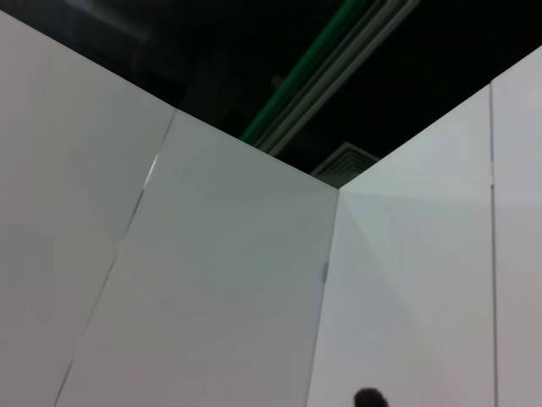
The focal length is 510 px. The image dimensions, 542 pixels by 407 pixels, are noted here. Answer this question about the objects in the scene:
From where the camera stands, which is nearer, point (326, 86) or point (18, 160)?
point (18, 160)

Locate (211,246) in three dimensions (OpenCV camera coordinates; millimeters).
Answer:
(-105, 67, 823)

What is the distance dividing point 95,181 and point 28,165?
9.1cm

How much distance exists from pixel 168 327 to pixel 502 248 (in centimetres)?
46.0

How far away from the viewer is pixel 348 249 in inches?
35.83

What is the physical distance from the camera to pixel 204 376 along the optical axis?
29.37 inches

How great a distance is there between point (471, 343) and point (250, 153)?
1.674 feet

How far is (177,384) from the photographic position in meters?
0.724

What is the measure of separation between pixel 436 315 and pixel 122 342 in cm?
41.9

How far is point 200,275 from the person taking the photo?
79.6 centimetres

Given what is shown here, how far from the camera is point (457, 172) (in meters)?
0.720

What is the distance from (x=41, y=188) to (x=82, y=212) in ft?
0.206

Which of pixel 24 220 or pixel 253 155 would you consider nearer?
pixel 24 220

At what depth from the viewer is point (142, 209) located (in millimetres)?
789

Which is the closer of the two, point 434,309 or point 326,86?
point 434,309

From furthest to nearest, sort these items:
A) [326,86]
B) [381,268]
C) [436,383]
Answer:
[326,86] > [381,268] > [436,383]

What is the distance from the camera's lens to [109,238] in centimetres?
74.8

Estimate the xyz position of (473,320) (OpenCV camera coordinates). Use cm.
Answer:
(22.5, 13.3, 59.1)

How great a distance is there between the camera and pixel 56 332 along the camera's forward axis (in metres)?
0.672

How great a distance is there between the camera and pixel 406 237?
2.534ft

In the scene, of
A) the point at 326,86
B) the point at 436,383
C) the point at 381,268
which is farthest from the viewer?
the point at 326,86

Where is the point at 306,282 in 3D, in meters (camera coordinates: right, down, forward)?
(0.052, 0.135, 0.886)

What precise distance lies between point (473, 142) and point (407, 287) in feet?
0.727
